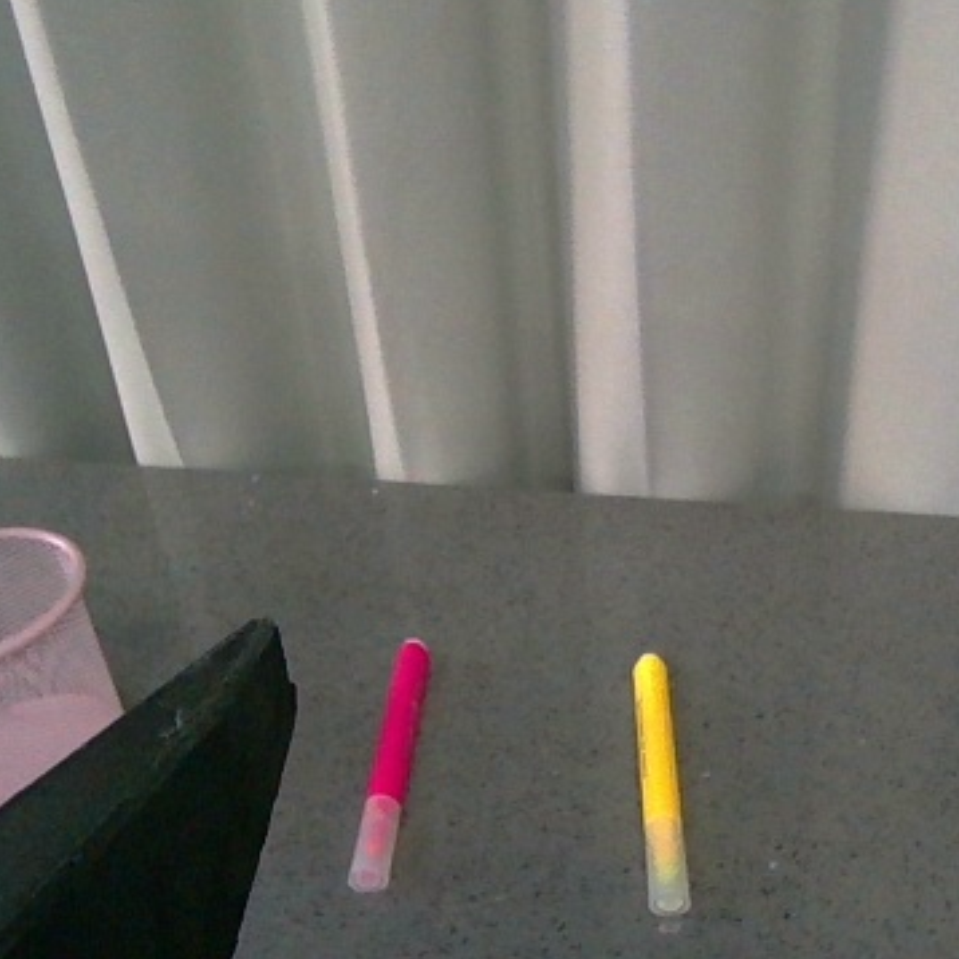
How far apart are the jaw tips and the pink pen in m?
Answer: 0.386 m
